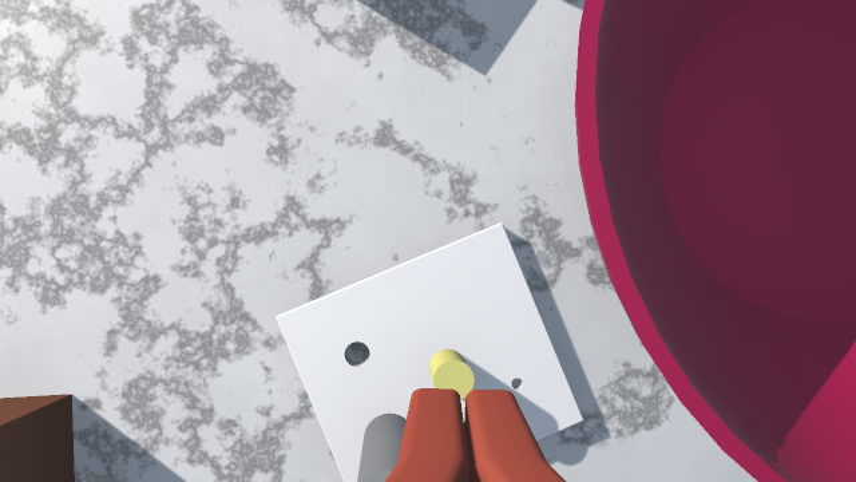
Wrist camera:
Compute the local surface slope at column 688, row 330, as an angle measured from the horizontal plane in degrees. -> 53 degrees
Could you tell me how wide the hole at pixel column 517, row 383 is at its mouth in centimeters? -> 0.4 cm
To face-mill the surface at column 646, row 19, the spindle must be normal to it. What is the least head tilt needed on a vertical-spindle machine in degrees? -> 51 degrees
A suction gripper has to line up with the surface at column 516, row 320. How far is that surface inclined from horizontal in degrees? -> 0 degrees
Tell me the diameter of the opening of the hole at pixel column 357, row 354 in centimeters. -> 0.9 cm
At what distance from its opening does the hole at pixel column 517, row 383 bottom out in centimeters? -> 0.4 cm
